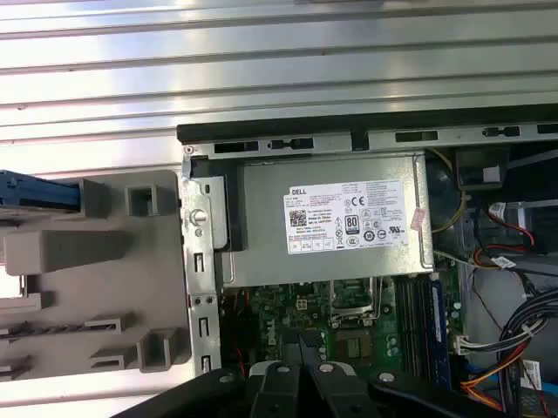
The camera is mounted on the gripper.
> From where the camera sits, does the spot at x=281, y=96 lie nearer than the spot at x=516, y=335? True or false?
False.
> Under 800 mm from the camera, the spot at x=430, y=333? True or false?
True.
> Is the spot at x=70, y=370 less than 200 mm out from the lens? True or false?
False.
> How far is the spot at x=93, y=246 from me, looking through this camera?
305 mm.
> How far does the spot at x=326, y=74 lie from the point of view of this shot?
384 mm.
> Camera-to-spot at x=447, y=139 range?
215 mm.
